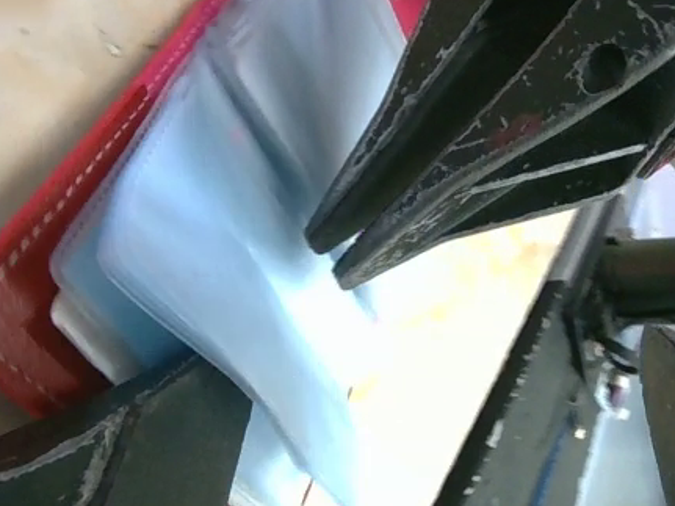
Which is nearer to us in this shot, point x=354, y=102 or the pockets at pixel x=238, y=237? The pockets at pixel x=238, y=237
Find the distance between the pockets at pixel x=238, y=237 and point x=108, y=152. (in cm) 3.0cm
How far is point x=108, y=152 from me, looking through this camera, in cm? 13.0cm
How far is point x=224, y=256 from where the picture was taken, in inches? 5.5in
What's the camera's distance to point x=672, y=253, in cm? 42.9cm
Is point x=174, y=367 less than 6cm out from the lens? No
